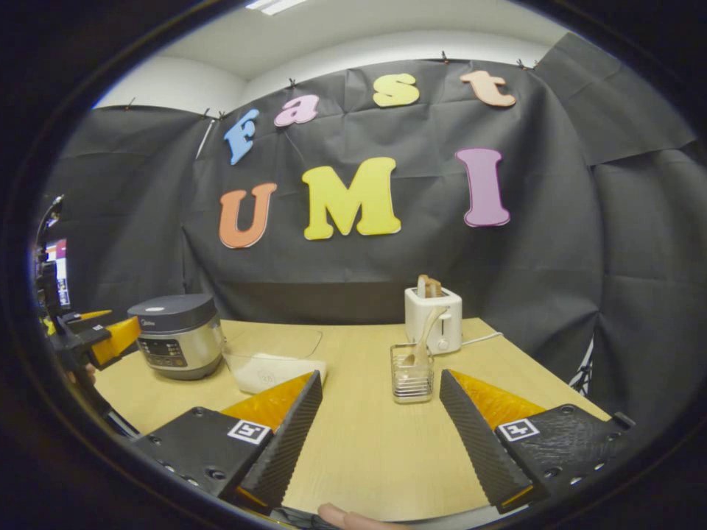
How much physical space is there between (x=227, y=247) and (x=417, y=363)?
92.0 cm

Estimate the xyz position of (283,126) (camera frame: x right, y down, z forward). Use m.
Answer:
(-0.327, -0.716, 0.903)

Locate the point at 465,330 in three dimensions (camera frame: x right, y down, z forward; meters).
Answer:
(0.346, 0.227, 0.671)

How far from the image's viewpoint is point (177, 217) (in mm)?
962

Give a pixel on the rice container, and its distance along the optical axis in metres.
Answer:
(275, 361), 0.378 metres

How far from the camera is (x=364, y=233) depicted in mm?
792

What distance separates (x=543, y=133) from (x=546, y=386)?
0.89 metres

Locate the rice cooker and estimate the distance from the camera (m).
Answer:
(178,336), 0.390 m

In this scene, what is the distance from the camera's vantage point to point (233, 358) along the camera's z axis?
389 mm

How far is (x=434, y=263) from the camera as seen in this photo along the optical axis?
2.412ft

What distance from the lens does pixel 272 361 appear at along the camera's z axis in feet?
1.24

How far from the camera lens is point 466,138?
0.65m

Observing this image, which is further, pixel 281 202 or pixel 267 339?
pixel 281 202

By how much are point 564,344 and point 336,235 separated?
91.6 centimetres

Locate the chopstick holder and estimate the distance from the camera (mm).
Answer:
(412, 372), 358 mm

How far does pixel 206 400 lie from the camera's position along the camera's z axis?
1.144 feet

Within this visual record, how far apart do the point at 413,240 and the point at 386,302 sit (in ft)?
0.83

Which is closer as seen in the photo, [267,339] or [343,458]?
[343,458]

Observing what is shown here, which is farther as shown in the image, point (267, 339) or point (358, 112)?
point (358, 112)

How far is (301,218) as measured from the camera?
0.86 m
